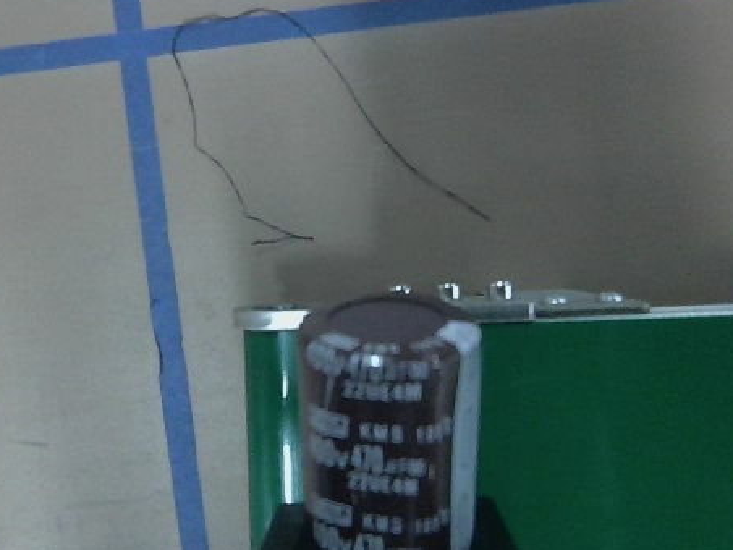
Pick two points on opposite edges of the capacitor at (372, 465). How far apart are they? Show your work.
Real size ≈ 3.0 cm
Endpoints: (303, 465), (474, 465)
Apparent size = 474 - 303 = 171 px
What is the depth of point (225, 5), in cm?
27.5
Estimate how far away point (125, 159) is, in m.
0.28
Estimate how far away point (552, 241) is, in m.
0.28
